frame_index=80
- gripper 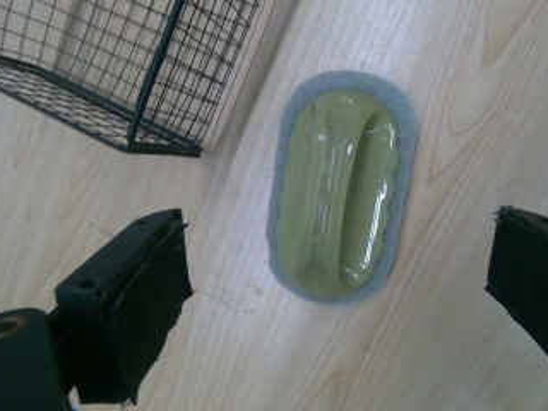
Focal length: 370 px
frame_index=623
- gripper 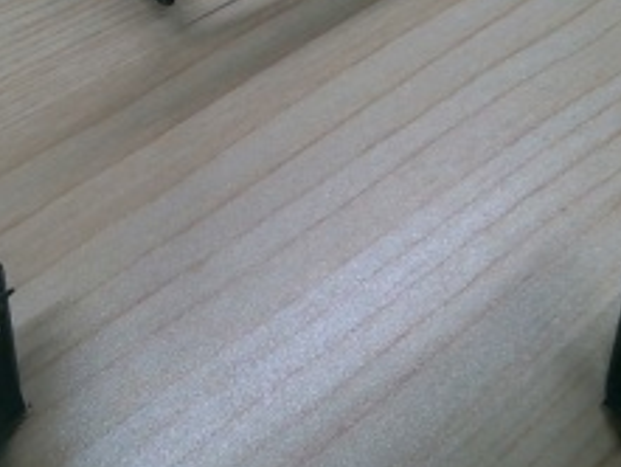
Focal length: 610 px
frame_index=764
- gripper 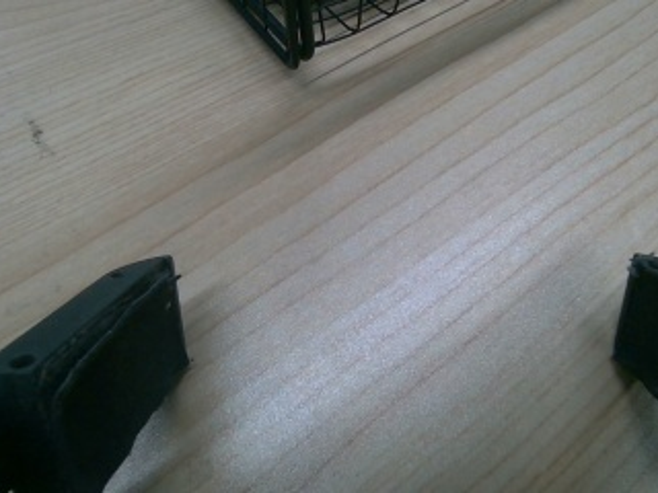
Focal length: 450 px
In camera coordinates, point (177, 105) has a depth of 13.1 cm.
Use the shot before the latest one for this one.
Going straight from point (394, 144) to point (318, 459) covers 6.0 cm.
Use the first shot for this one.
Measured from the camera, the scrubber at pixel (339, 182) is 17.8 cm away.
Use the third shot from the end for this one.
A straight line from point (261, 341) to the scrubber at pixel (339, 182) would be 14.0 cm long.
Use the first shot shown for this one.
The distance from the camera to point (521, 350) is 21.0 cm.
